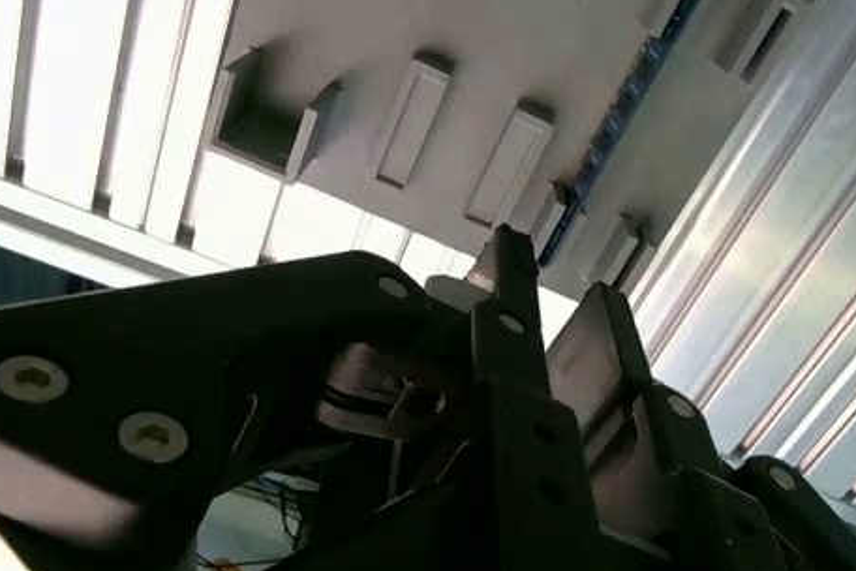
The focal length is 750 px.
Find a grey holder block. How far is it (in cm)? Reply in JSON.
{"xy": [276, 139], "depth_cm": 31.3}
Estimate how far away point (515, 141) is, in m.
0.316
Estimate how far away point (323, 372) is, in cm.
10.6
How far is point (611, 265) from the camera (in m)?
0.334
